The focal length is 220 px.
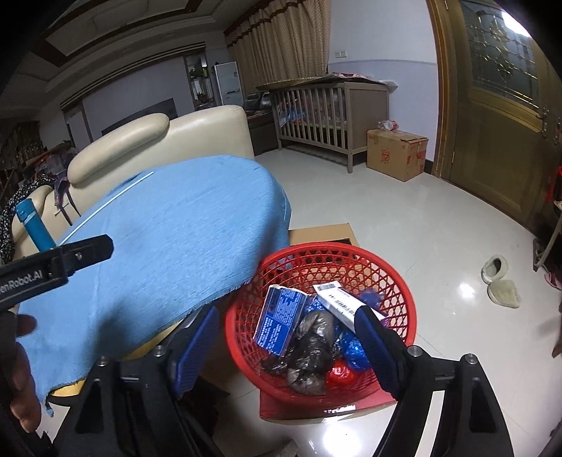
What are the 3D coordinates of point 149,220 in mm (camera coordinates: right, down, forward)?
(-289, -56, 397)

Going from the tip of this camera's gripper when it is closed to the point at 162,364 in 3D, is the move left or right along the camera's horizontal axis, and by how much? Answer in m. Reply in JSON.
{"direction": "left", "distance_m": 0.047}

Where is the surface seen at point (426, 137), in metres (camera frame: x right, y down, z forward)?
(1.344, -1.022, 1.509)

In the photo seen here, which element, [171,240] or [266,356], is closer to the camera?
[266,356]

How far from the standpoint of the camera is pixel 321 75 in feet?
6.799

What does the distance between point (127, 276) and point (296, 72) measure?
128.27 inches

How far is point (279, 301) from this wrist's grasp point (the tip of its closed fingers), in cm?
16.6

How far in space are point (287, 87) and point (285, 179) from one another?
103.7cm

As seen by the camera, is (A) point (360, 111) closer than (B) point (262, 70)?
Yes

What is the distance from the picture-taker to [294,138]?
2.270 m

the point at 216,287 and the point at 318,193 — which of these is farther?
the point at 318,193

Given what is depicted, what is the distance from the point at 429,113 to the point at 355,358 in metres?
2.142

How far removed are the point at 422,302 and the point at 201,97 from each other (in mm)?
5054

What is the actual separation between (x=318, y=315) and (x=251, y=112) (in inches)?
146.71

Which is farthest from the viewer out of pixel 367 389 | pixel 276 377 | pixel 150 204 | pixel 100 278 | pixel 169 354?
pixel 150 204

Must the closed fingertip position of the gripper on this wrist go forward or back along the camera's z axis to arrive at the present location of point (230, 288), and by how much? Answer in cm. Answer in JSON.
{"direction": "forward", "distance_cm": 11.2}

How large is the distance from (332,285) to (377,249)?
2.859ft

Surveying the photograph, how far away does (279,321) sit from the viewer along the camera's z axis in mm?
277

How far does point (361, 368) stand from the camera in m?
0.236

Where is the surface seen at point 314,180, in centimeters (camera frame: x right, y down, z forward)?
(26.7, -57.0, 178.8)

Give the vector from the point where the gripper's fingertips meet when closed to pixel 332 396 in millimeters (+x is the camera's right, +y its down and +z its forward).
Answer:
(47, 114, 46)

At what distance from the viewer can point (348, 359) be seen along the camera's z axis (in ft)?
0.787

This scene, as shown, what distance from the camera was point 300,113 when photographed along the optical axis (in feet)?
6.432

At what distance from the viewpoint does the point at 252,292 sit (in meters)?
0.302

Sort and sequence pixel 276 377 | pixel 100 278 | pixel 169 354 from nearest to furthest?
pixel 169 354, pixel 276 377, pixel 100 278

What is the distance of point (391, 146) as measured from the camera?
59.50 inches

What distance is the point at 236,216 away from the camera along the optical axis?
0.344 metres
